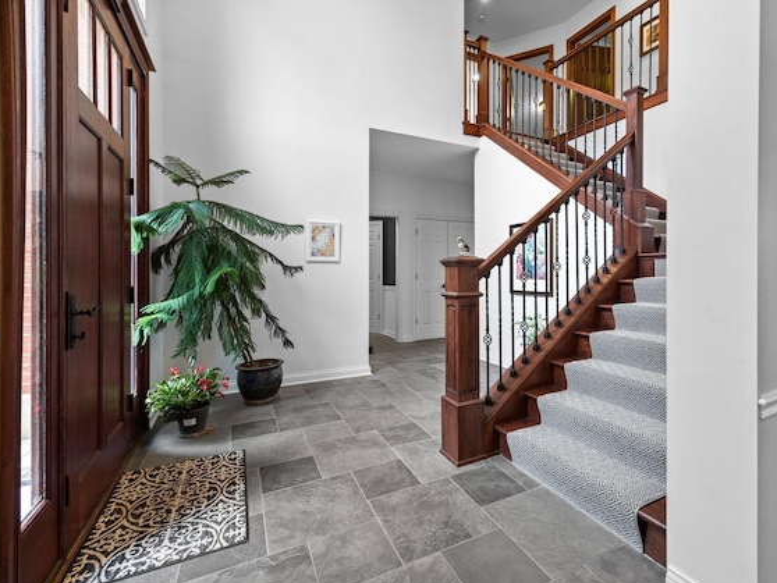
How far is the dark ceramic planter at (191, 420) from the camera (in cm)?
259.2
